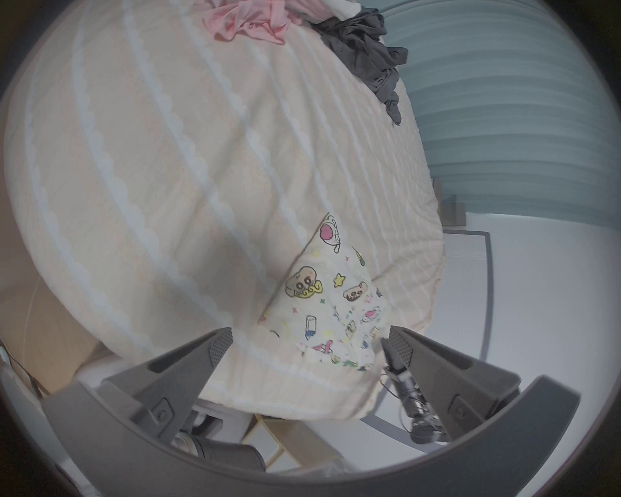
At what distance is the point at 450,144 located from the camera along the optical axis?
2.998 feet

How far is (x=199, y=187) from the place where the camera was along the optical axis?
142mm

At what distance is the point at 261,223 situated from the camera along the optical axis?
19.4 centimetres

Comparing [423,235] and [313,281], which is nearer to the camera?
[313,281]

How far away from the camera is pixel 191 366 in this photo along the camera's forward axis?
51 mm

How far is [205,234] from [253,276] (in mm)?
72

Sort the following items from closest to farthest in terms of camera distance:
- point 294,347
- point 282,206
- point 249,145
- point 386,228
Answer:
1. point 249,145
2. point 282,206
3. point 294,347
4. point 386,228

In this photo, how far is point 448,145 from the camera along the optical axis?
0.931 meters

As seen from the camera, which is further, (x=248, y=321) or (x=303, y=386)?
(x=303, y=386)

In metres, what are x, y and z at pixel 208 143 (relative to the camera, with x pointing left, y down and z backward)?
(0.106, -0.109, -0.140)

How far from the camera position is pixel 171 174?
0.122 m

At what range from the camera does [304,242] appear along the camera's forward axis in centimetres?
24.1

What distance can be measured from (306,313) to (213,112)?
26.1 cm

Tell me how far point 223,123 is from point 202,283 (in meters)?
0.175

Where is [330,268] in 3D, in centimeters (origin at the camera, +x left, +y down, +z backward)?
(-2.9, 2.7, -22.9)

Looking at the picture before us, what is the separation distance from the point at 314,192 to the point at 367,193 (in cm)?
17.0

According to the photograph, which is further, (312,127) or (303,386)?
(303,386)

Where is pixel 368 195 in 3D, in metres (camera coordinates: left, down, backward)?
(-0.133, -0.119, -0.359)

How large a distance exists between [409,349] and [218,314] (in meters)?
0.180

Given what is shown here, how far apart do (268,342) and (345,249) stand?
17.5 centimetres

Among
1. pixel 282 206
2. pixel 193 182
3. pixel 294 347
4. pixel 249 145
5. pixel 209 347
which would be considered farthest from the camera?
pixel 294 347

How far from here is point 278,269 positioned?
0.706 ft

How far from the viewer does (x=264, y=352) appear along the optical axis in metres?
0.205
